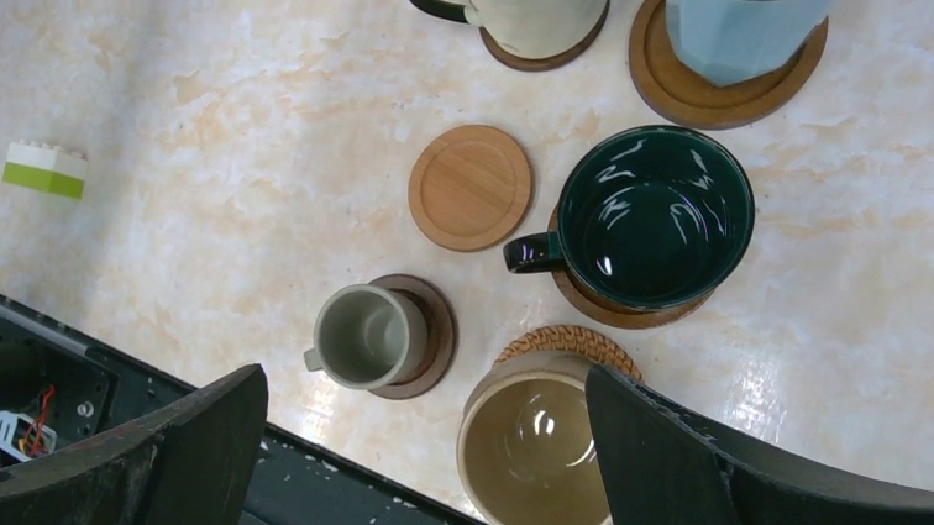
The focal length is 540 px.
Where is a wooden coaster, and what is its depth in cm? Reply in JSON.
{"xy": [471, 188], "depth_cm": 37.5}
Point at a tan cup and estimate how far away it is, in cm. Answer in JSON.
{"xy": [529, 470], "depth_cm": 31.3}
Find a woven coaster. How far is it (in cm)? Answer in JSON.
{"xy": [580, 340], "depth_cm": 34.5}
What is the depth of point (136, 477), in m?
0.082
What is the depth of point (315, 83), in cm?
42.9
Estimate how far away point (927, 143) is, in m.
0.296
